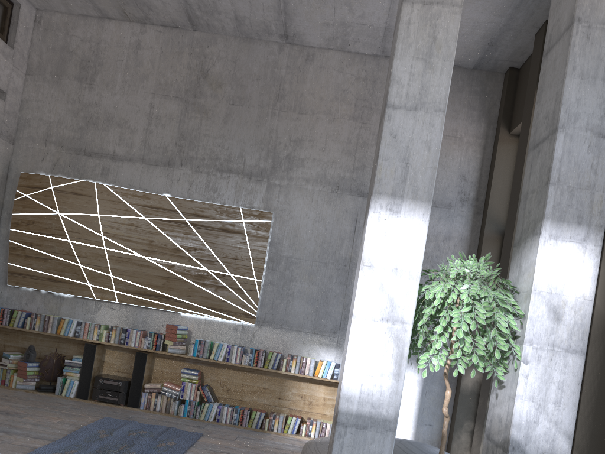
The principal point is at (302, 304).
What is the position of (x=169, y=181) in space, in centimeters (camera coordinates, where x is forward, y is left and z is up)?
(700, 179, 167)

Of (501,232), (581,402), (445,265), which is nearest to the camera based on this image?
(581,402)

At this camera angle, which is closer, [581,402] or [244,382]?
[581,402]

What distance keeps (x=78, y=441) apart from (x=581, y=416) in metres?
4.35

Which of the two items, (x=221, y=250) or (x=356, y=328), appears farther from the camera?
(x=221, y=250)

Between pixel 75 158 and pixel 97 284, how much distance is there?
177 cm

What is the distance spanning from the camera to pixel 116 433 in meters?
5.42

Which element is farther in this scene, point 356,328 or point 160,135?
point 160,135

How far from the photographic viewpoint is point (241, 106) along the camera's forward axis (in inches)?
275

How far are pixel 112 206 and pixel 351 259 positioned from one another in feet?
10.6

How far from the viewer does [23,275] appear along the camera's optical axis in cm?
694

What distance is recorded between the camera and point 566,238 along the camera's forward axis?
3427mm

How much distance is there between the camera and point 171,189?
700cm

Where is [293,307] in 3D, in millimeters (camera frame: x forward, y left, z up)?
(6905, 122, -34)

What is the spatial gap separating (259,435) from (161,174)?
3697mm

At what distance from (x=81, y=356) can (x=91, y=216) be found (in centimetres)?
184

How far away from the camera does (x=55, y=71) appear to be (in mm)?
7097

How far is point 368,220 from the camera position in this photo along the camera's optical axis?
349cm

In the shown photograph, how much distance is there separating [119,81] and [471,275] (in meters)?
5.83

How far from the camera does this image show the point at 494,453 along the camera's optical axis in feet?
11.9

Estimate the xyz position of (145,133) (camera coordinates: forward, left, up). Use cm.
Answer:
(703, 214, 232)

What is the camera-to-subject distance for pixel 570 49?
11.3 feet

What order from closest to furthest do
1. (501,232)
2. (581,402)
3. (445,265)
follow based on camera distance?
(581,402) < (445,265) < (501,232)
